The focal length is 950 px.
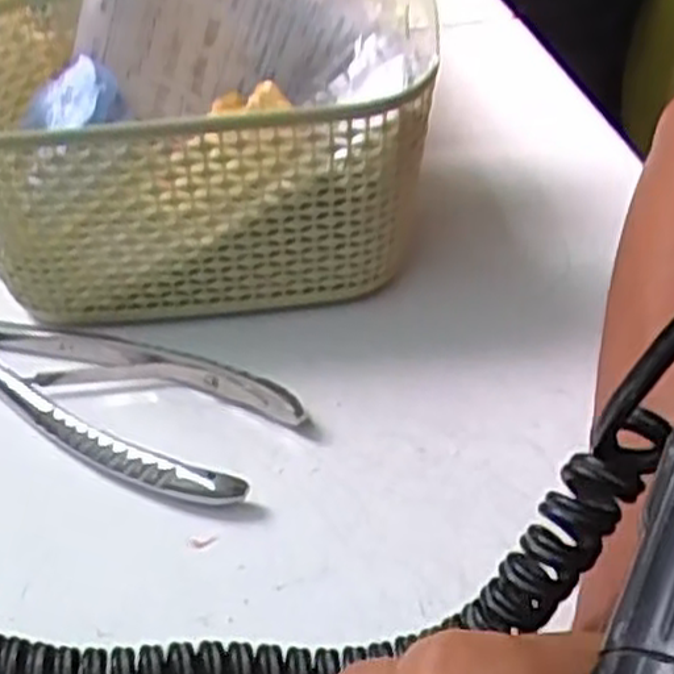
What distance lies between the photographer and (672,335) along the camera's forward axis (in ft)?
0.573

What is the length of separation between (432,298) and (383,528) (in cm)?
10.5

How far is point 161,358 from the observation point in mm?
325

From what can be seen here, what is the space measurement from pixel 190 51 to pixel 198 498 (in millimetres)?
194

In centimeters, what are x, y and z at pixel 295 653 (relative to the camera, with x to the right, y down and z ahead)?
(-1.0, 8.0, 23.4)

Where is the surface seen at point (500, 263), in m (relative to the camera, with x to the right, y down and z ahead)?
(0.062, -0.027, 0.366)

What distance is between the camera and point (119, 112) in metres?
0.348

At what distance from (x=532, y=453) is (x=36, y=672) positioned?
160 millimetres

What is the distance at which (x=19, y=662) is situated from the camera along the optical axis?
0.766ft

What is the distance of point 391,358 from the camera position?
0.334 m

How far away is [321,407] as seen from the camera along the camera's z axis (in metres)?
0.315

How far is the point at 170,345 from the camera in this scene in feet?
1.076

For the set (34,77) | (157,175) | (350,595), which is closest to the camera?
(350,595)

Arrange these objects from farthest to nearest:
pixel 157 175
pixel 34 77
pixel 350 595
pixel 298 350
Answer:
pixel 34 77 > pixel 298 350 > pixel 157 175 > pixel 350 595

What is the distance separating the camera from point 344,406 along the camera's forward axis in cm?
31.6

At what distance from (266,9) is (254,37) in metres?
0.014

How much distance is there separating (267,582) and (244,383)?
73 millimetres

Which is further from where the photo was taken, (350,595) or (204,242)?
(204,242)

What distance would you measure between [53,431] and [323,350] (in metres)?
0.097

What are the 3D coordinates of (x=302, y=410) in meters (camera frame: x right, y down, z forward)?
(-0.011, 0.023, 0.301)

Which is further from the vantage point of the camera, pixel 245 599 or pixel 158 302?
pixel 158 302

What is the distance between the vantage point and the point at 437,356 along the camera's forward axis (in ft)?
1.098

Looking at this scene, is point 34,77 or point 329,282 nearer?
point 329,282
